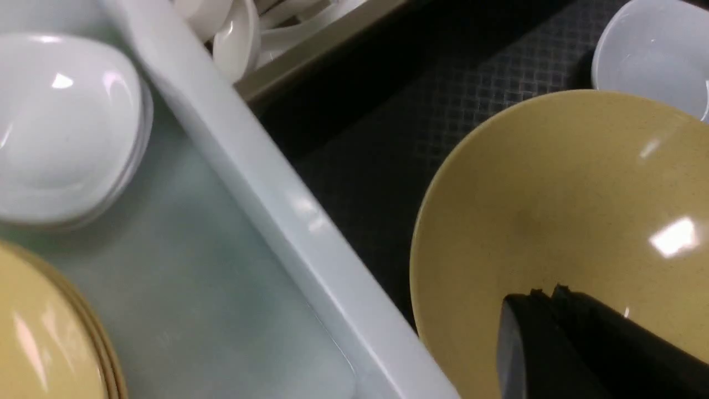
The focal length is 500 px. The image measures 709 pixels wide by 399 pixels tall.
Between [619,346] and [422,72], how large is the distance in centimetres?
33.4

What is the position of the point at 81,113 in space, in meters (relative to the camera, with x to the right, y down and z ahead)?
(-0.191, -0.064, 0.349)

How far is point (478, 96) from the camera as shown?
0.395 metres

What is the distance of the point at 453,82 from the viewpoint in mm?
398

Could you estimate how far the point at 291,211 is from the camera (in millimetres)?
221

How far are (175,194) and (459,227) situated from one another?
204 mm

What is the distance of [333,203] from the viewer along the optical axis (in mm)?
365

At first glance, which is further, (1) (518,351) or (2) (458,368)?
(2) (458,368)

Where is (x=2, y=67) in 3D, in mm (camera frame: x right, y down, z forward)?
(-239, -93, 337)

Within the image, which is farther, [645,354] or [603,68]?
[603,68]

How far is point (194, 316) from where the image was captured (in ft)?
1.124

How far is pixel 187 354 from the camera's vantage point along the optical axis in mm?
336

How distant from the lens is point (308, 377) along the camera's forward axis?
33.5cm

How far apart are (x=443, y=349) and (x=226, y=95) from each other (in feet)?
0.600

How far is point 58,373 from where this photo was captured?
248 mm

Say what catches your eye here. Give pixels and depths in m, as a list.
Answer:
- yellow bowl [553,194]: 0.338 m
- white dish [653,56]: 0.399 m

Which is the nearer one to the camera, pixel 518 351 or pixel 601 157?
pixel 518 351

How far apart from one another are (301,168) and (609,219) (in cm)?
21.8
